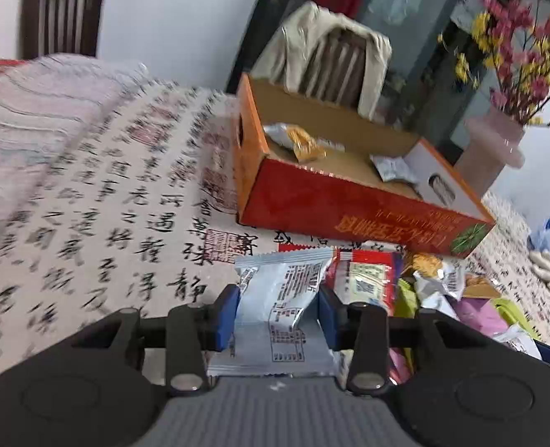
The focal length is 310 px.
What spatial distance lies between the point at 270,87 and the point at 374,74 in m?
0.936

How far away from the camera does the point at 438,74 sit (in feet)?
10.335

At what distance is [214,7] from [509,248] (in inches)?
64.43

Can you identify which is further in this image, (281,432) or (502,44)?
(502,44)

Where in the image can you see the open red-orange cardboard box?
[350,206]

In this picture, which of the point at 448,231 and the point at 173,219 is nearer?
the point at 173,219

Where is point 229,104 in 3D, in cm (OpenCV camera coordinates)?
(-7.0, -18.4, 45.4)

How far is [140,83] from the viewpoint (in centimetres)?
40.7

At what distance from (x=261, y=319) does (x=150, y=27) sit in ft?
5.559

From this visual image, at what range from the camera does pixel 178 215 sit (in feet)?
0.795

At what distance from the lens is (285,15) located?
56.93 inches

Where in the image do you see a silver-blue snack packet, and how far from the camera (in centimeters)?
[280,305], 13.3 centimeters

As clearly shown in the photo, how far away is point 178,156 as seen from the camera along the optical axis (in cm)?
30.2

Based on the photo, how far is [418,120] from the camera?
3390 millimetres

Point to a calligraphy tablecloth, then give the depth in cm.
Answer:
(97, 197), 22.1 cm

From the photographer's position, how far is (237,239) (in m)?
0.246

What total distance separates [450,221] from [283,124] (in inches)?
9.31

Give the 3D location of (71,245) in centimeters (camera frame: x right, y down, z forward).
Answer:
(-14.0, 1.6, 18.0)

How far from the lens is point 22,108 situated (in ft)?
0.799

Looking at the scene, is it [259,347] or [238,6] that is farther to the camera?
[238,6]
